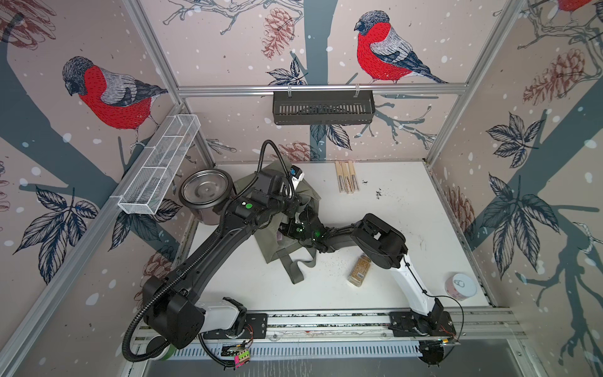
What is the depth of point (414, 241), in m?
0.949
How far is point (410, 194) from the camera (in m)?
1.096
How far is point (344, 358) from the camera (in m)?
0.703
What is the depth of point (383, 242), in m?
0.593
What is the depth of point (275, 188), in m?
0.593
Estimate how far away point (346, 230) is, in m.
0.679
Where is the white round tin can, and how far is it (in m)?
(458, 286), 0.774 m
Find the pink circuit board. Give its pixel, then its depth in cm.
(241, 355), 67.9 cm
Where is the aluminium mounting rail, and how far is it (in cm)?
(472, 324), 76.3 cm
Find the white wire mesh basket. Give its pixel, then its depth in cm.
(168, 151), 84.5 cm
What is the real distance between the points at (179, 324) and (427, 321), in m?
0.631
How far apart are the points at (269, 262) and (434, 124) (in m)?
0.980
